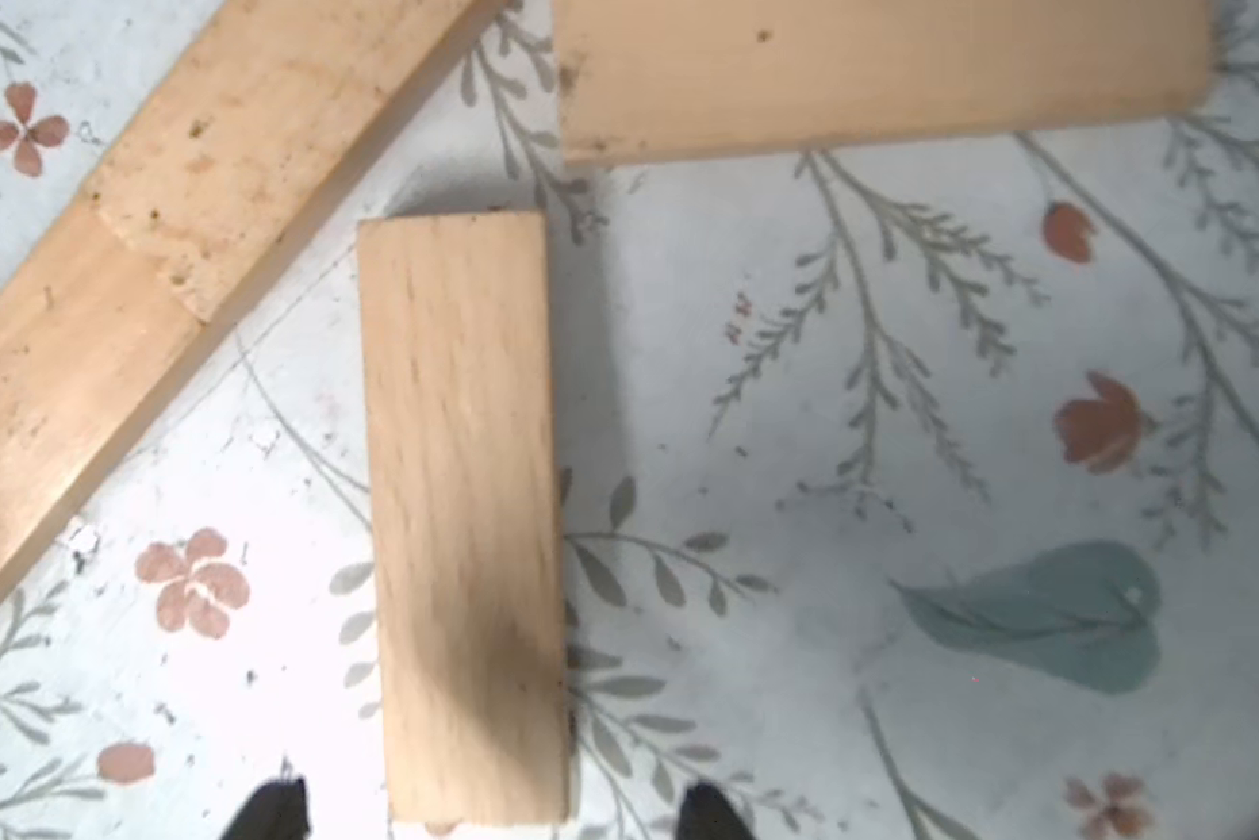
The span of the short plank near (459,509) along its longest direction is 7 centimeters.
